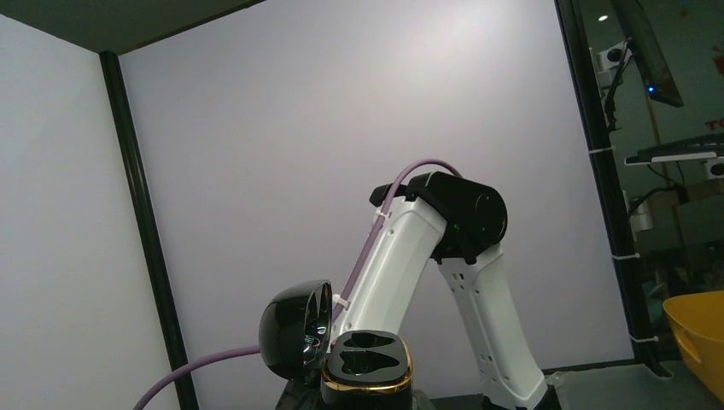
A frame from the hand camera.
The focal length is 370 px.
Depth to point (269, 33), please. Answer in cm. It's about 84.1 centimeters away.
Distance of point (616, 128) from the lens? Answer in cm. Point (616, 128) sits about 66.8 centimeters away.
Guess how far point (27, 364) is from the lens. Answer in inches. 24.6 inches or so.
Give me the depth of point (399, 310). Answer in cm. I'd say 32.9 centimeters.
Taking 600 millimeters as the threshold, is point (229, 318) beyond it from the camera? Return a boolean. True
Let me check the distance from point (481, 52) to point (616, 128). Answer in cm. About 28.8 centimeters.
